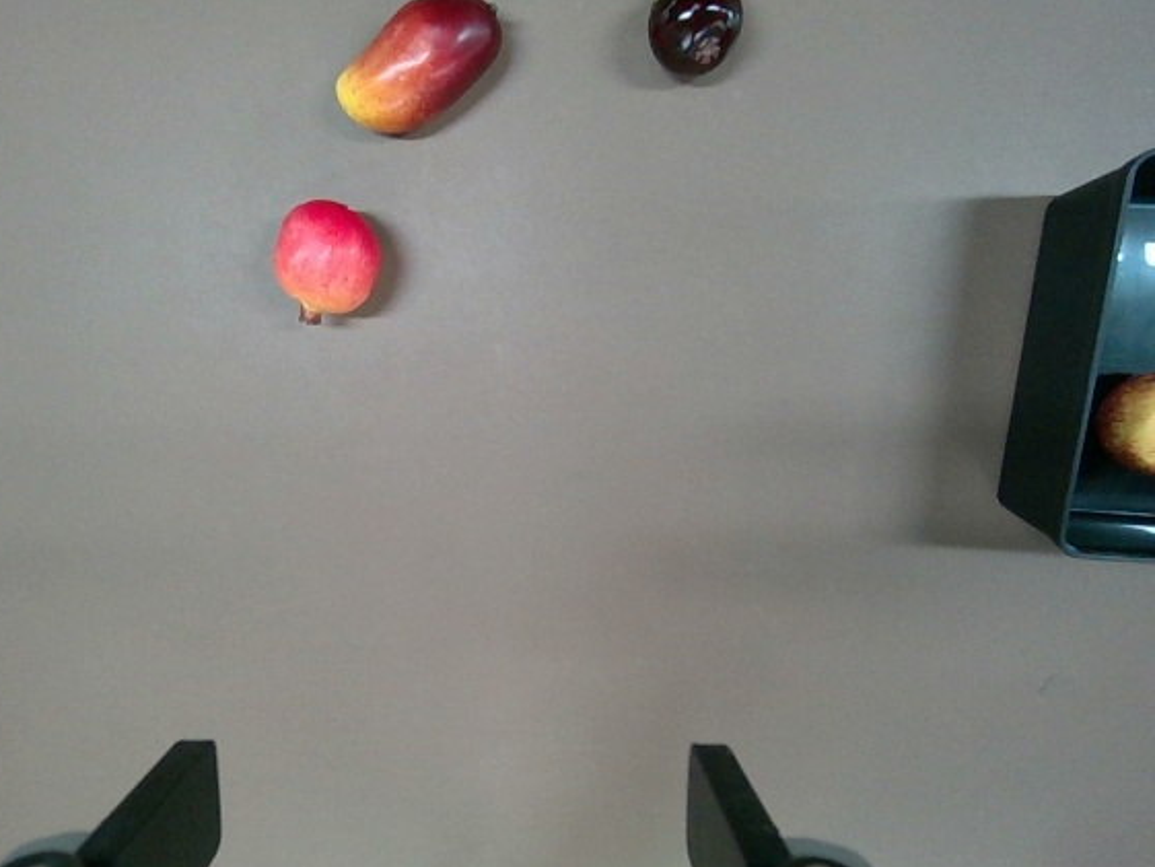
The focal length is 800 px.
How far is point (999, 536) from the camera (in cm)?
59.7
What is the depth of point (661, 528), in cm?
62.6
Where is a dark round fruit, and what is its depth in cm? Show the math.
Pixel: (692, 25)
Edges: (649, 29), (740, 29)
Apparent size = 740 - 649 = 91 px
True size: about 5.8 cm
Depth = focal length * true size / apparent size = 800 * 5.8 / 91 = 51.0 cm
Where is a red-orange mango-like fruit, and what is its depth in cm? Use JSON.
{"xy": [423, 60], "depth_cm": 52.9}
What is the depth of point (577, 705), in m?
0.663
